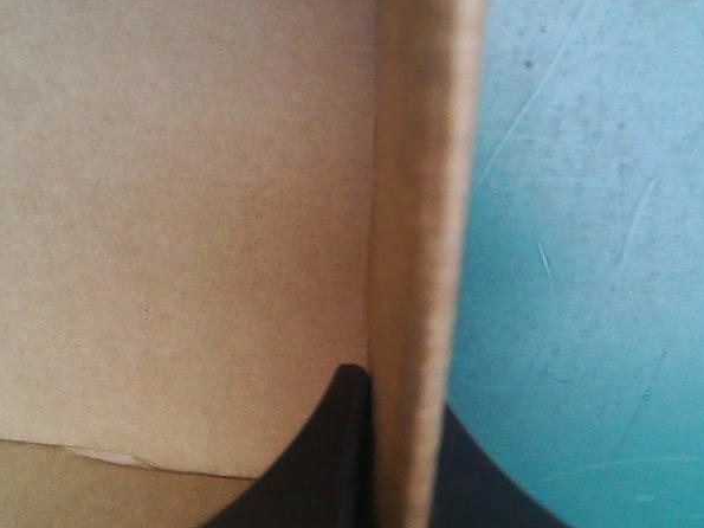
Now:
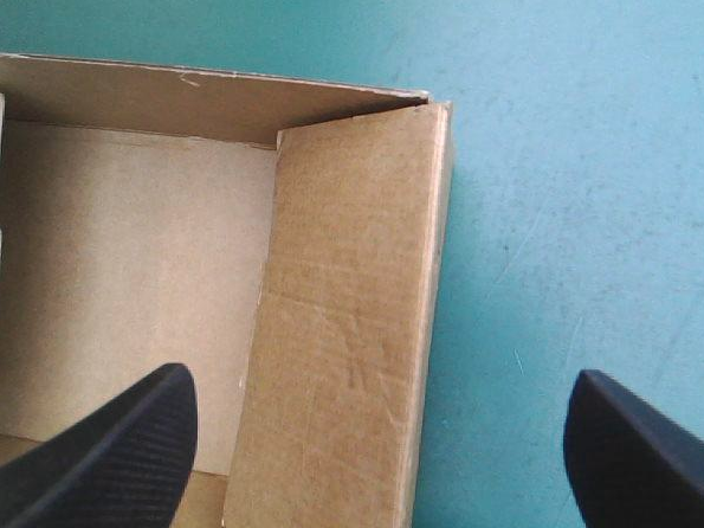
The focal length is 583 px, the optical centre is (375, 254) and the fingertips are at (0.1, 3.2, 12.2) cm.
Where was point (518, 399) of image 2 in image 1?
[542, 318]
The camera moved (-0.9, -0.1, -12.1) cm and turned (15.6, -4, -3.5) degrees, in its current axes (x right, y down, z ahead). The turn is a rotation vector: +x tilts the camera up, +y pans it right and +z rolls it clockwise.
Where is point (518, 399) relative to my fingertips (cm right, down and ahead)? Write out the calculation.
Same point in image 1: (542, 318)
Lens distortion: small
With the camera's turn undone = (542, 318) rotated by (-15.6, 4, 3.5) degrees = (592, 504)
Shift in y = 504 - 399 = 105 px
Pixels from centre = 504 - 254 = 250 px
Depth = (focal length * move down - pixels from centre * move ahead) / shift = (583 * (-0.1) - 250 * (-12.1)) / 105 = (-58.3 - (-3025)) / 105 = 2966.7 / 105 = 28.3 cm
Right of the camera = (x - centre x) * depth / focal length = (518 - 375) * 28.3 / 583 = 6.9 cm
Down from the camera = (y - centre y) * depth / focal length = (399 - 254) * 28.3 / 583 = 7.0 cm
From the fingertips = (right, down, depth) - fingertips = (6.9, 7.0, 28.3) - (0.1, 3.2, 12.2) = (6.8, 3.8, 16.1) cm
Between the fingers? no
